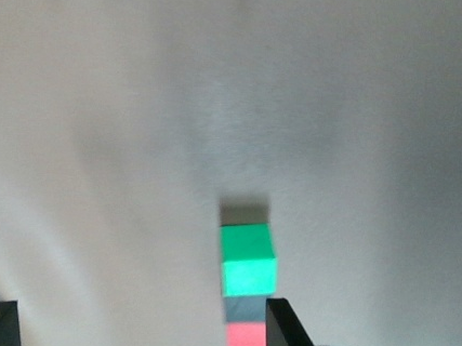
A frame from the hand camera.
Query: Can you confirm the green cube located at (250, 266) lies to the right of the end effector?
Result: yes
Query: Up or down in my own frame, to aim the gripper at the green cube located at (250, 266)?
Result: down
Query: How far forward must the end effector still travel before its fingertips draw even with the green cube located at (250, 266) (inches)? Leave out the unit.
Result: 4.5
